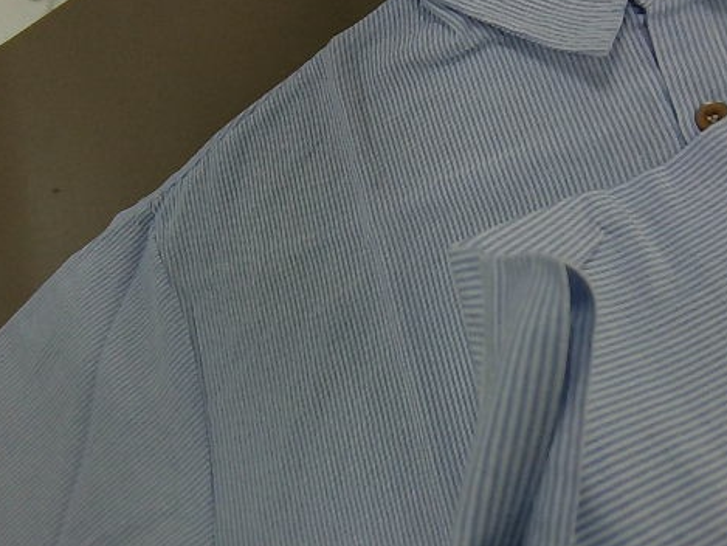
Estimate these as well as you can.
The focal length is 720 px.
the spot at (374, 383) depth: 313 mm
the spot at (76, 487) depth: 380 mm
the spot at (613, 410) depth: 268 mm
the spot at (478, 506) depth: 173 mm
the spot at (112, 292) depth: 391 mm
the spot at (5, 165) depth: 443 mm
lens-to-spot at (324, 138) distance: 349 mm
distance the spot at (112, 292) to the spot at (324, 138): 143 mm
